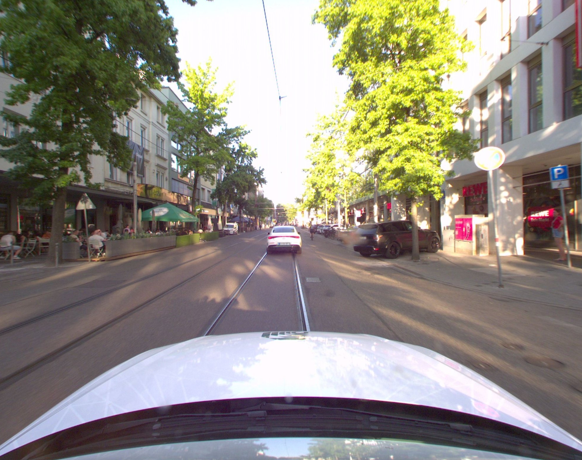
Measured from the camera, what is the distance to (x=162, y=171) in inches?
1192

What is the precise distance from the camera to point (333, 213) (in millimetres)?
60586

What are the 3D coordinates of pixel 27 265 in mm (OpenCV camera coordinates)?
(-10663, 1413, 11217)

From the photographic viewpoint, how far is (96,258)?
12.9 meters

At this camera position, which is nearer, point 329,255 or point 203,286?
point 203,286

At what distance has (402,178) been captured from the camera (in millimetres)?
11620

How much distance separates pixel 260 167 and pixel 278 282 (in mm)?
36862

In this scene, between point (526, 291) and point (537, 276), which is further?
point (537, 276)

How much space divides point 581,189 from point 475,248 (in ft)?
15.3

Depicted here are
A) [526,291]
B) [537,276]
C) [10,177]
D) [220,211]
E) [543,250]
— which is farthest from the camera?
[220,211]

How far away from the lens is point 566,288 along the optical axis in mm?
6907

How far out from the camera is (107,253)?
43.3 ft

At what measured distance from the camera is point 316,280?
26.3ft

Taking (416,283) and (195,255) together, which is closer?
(416,283)

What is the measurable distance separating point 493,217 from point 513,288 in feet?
23.2

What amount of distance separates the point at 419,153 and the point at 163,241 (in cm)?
1585

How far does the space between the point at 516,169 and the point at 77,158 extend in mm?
18153

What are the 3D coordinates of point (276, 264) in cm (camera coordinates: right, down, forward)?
(-59, 130, 1090)

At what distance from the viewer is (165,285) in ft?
24.3

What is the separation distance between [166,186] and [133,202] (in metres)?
8.53

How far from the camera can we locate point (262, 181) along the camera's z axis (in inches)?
1689

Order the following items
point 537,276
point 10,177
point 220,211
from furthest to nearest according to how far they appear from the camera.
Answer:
point 220,211
point 10,177
point 537,276

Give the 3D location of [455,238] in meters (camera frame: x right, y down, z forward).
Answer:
(8.10, 0.41, 14.48)
